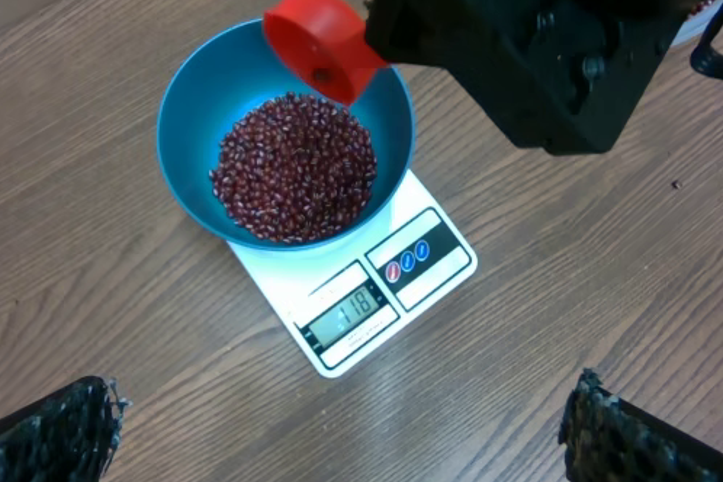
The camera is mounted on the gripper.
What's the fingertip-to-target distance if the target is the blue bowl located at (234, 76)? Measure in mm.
308
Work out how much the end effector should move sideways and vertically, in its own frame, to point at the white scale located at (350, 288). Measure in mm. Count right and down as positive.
[+5, +120]
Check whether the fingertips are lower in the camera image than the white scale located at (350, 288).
yes
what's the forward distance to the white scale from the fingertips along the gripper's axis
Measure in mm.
236
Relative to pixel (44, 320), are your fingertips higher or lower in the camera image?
lower
